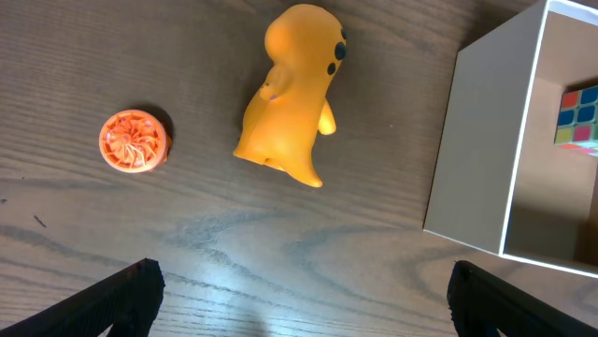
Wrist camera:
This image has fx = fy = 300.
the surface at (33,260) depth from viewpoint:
259 mm
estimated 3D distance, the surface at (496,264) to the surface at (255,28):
339 mm
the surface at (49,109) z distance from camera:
262 mm
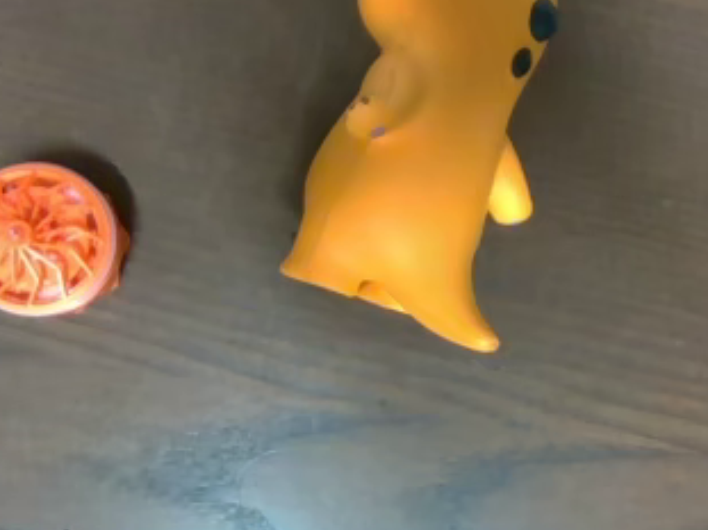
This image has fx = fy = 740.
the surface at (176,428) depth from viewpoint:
282 mm
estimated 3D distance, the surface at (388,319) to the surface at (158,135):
110 mm
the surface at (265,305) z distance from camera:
286 mm
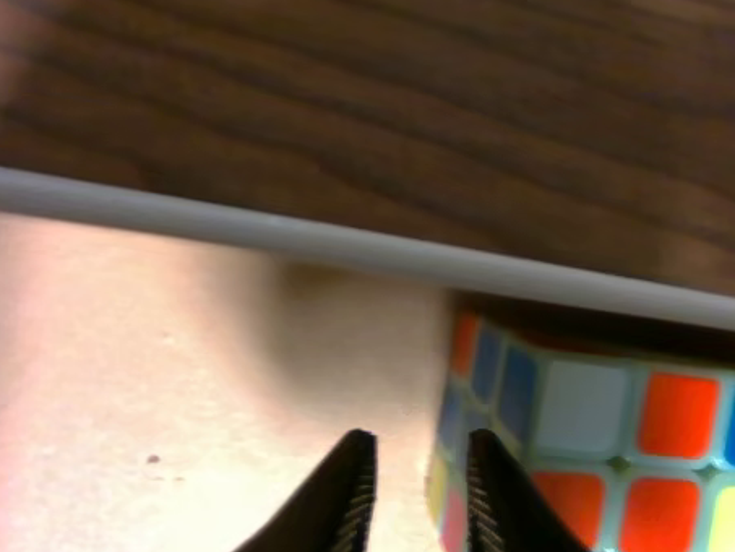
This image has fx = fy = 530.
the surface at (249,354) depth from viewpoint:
140 mm
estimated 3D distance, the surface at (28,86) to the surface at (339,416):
112 mm
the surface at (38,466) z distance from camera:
137 mm
